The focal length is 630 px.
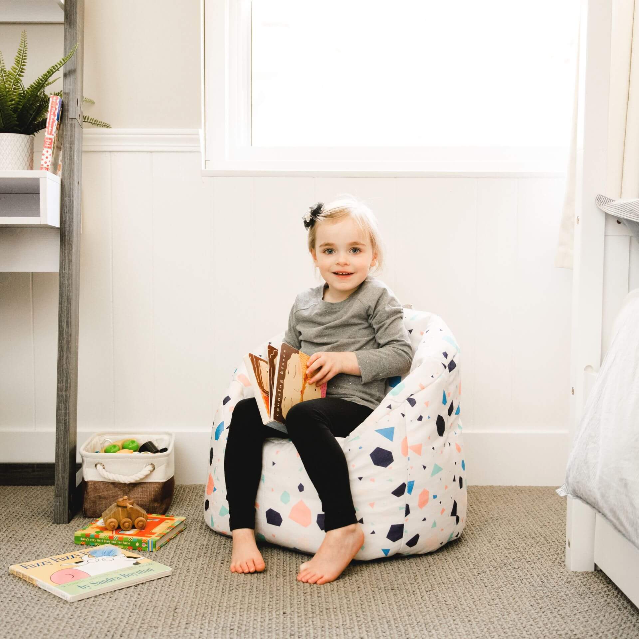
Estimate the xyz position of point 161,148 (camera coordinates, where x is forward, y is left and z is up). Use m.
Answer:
(1.79, 0.45, 0.49)

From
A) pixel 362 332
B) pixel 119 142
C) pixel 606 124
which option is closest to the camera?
pixel 606 124

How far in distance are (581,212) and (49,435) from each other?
1555mm

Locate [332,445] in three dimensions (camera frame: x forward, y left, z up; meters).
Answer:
(1.27, -0.03, -0.26)

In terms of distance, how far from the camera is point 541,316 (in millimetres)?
1844

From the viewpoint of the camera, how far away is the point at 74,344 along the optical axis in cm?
158

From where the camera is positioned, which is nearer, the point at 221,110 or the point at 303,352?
the point at 303,352

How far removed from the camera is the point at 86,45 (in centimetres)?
180

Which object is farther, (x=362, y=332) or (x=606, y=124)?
(x=362, y=332)

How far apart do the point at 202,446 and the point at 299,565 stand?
0.67 meters

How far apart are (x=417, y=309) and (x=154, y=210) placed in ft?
2.70

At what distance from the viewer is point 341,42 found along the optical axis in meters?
1.92

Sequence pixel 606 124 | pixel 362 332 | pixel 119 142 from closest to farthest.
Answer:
pixel 606 124
pixel 362 332
pixel 119 142

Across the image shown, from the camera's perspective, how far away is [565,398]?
186 cm

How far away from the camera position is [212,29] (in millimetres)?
1810

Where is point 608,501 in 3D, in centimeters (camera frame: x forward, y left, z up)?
(95, -44, -28)

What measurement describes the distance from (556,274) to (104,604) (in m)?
1.44

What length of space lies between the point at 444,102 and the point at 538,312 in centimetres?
71

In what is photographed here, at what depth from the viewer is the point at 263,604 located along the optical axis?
3.64ft

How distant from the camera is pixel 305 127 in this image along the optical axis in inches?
76.8

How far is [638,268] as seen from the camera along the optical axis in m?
1.19

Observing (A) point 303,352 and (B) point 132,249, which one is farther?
(B) point 132,249

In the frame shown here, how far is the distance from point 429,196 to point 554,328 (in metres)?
0.54
